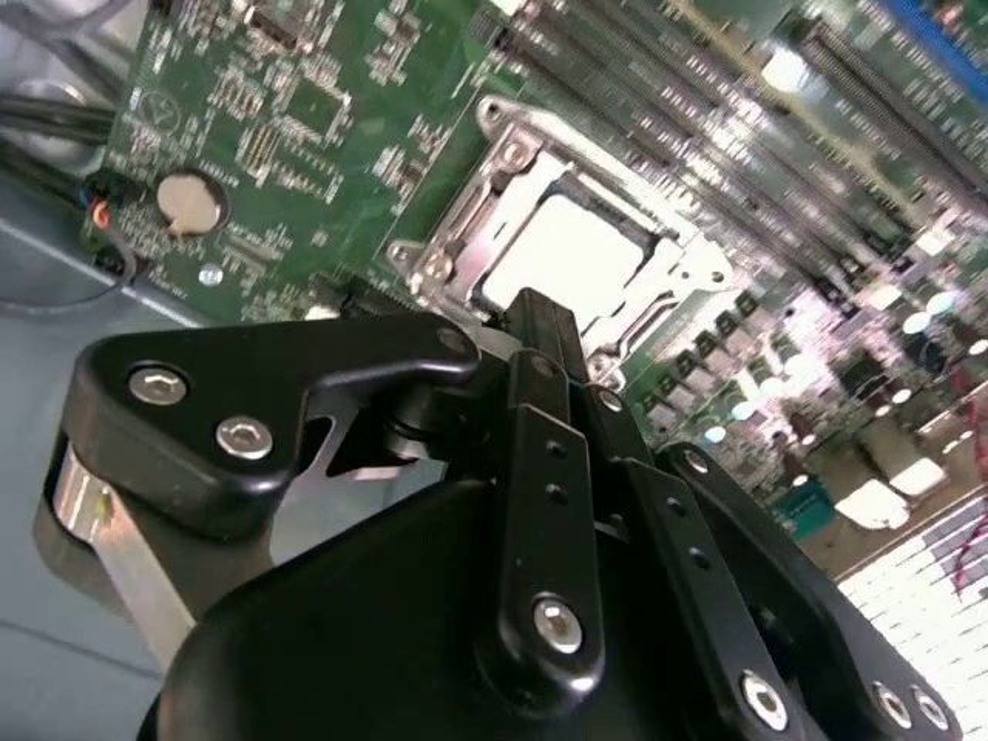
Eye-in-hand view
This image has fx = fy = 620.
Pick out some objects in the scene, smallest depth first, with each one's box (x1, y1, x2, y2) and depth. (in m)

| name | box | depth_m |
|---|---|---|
| red wire | [91, 201, 110, 230] | 0.186 |
| green motherboard | [103, 0, 988, 491] | 0.193 |
| red wire | [952, 366, 988, 596] | 0.221 |

